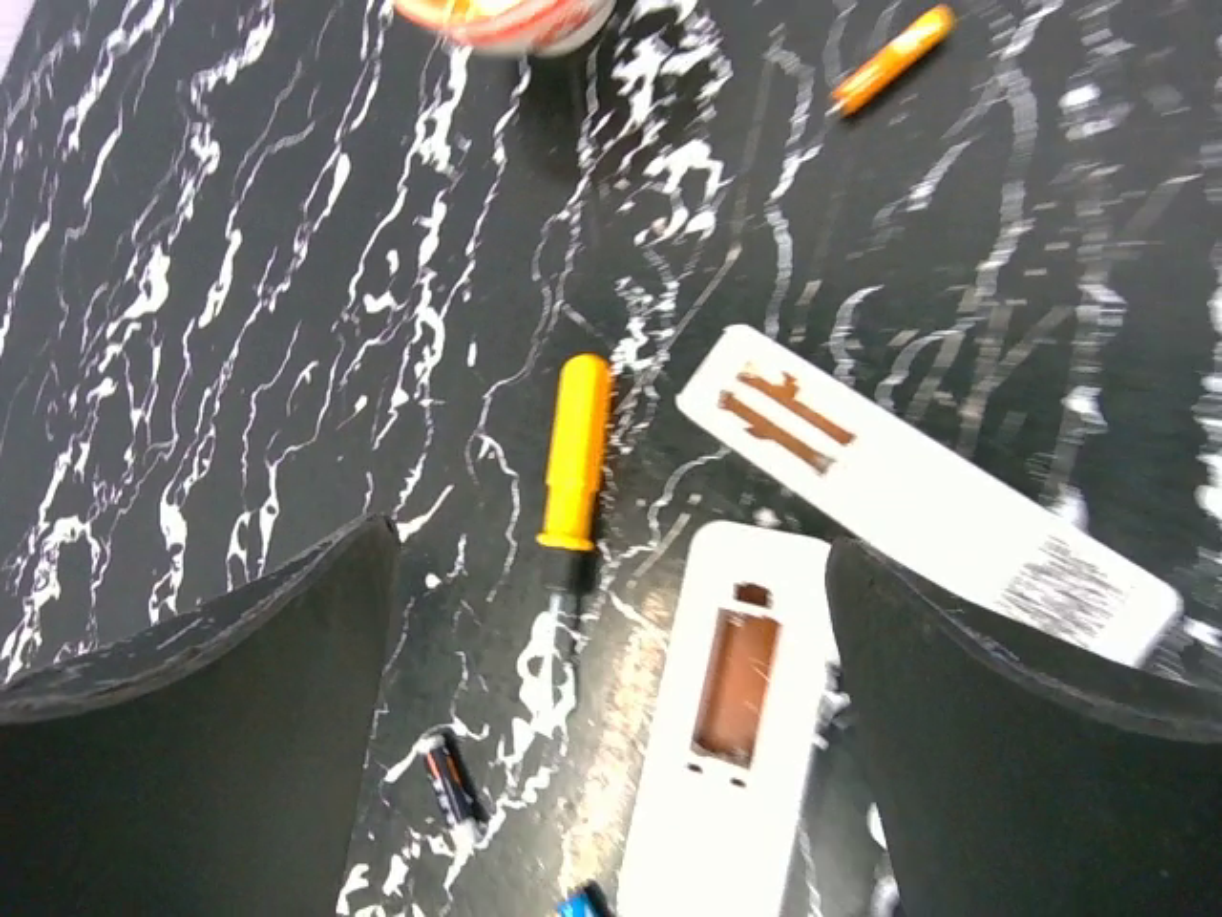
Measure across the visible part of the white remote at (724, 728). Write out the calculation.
Real span: about 5.0 cm
Opposite edges: (654, 714), (813, 746)
Span in the image = sqrt((813 - 654)^2 + (746 - 714)^2) = 162 px
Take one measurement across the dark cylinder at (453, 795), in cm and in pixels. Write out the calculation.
Real span: about 4.0 cm
Opposite edges: (431, 737), (471, 840)
Span in the image = sqrt((471 - 431)^2 + (840 - 737)^2) = 110 px
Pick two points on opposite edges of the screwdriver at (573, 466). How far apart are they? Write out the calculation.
Real span: about 9.9 cm
Opposite edges: (555, 619), (588, 354)
Span in the image = sqrt((588 - 555)^2 + (619 - 354)^2) = 267 px
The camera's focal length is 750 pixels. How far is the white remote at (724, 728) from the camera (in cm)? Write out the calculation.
Distance = focal length * real span / span in the image = 750 * 5.0 / 162 = 23.1 cm
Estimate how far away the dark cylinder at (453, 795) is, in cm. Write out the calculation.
Distance = focal length * real span / span in the image = 750 * 4.0 / 110 = 27.3 cm
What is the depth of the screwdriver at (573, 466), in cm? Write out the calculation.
Distance = focal length * real span / span in the image = 750 * 9.9 / 267 = 27.8 cm
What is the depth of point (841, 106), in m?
0.274
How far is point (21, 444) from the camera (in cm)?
42.4
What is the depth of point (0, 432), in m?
0.433
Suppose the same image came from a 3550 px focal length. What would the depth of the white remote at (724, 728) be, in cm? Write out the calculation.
Distance = focal length * real span / span in the image = 3550 * 5.0 / 162 = 109.6 cm
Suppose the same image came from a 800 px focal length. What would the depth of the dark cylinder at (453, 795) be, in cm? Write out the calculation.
Distance = focal length * real span / span in the image = 800 * 4.0 / 110 = 29.1 cm
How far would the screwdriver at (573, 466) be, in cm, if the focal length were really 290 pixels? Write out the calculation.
Distance = focal length * real span / span in the image = 290 * 9.9 / 267 = 10.8 cm
